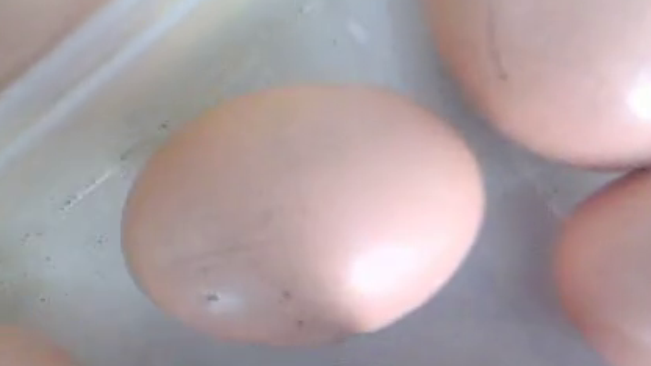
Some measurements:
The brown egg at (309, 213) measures 38 mm across.
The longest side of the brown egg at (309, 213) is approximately 54 mm.
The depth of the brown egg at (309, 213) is 109 mm.
